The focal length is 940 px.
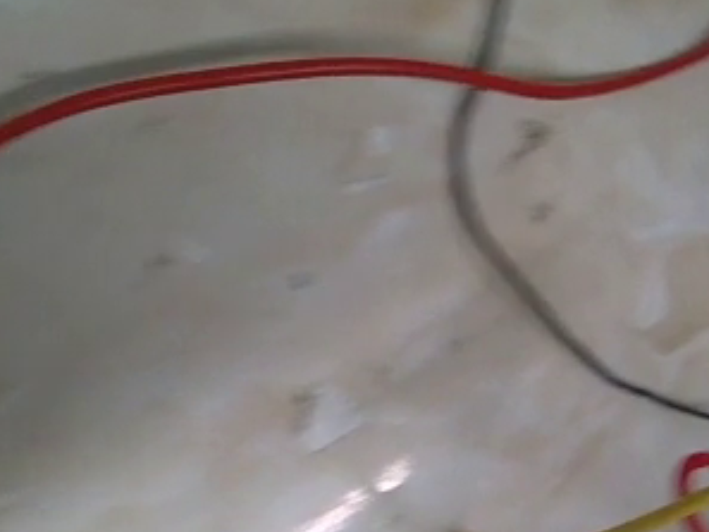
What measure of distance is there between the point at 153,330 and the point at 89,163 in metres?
0.031

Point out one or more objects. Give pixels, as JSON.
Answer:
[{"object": "red cable", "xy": [206, 75]}]

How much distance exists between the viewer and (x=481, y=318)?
20.3 cm

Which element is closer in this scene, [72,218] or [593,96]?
[72,218]

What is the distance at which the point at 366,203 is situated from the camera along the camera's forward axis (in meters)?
0.192

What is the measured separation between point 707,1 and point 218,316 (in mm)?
153

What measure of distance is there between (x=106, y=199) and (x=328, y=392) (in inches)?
2.19

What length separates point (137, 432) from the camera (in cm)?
16.5

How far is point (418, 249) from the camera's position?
19.7 centimetres

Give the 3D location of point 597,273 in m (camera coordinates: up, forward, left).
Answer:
(-0.002, 0.220, -0.057)

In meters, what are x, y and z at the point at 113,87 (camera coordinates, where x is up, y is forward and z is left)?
(0.031, 0.169, 0.042)

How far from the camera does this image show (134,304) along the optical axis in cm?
16.7

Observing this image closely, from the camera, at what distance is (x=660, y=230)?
23.1 cm

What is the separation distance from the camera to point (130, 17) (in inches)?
6.76

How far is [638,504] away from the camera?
0.222 m

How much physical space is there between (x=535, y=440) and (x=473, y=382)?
0.071ft

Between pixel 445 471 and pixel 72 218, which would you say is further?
pixel 445 471

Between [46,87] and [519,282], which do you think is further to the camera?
[519,282]
